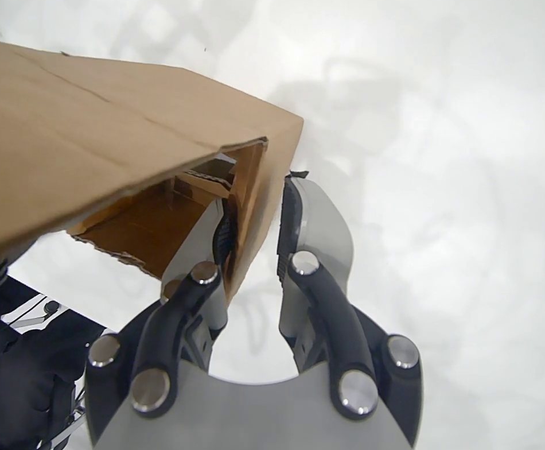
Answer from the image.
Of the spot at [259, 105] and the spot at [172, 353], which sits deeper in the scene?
the spot at [259, 105]

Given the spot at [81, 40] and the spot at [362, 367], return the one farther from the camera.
the spot at [81, 40]

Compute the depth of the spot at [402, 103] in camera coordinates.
13.9 cm

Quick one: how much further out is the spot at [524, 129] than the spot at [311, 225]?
3.2 cm

